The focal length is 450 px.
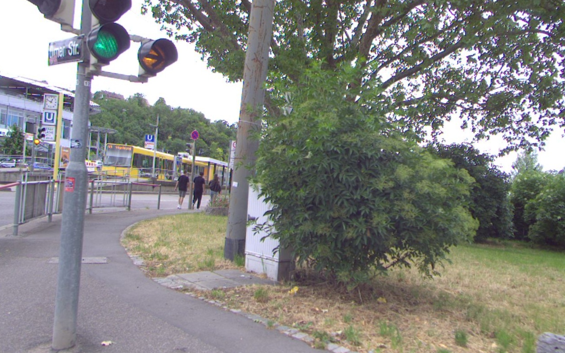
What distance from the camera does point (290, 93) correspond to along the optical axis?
527cm

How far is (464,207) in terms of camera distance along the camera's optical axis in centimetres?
540

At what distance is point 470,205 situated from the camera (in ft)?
17.1

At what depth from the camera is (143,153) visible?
3921 centimetres

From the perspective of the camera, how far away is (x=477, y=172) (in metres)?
17.2

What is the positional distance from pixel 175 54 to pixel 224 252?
4.49 metres

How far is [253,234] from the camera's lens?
6566 millimetres

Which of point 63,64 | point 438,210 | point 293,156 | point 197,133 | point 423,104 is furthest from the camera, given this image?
point 197,133

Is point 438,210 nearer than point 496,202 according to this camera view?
Yes

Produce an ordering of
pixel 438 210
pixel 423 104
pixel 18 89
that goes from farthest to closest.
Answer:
1. pixel 18 89
2. pixel 423 104
3. pixel 438 210

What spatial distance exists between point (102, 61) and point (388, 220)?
3.09 meters

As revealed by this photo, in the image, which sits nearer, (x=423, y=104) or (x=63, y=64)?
(x=63, y=64)

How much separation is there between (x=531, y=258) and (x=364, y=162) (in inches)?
448

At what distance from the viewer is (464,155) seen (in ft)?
67.2

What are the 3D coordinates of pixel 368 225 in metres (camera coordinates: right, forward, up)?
(0.98, 5.01, -0.53)

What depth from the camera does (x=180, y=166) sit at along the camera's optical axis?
4078 centimetres

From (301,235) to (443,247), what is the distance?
1.72 meters

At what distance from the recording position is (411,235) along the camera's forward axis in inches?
202

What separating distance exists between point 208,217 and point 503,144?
1170cm

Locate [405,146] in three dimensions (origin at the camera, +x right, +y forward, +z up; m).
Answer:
(1.51, 5.44, 0.36)

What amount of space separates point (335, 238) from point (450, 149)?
53.9ft

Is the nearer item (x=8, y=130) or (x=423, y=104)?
(x=423, y=104)

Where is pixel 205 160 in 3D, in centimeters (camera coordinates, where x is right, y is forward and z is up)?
(-805, 4875, 162)
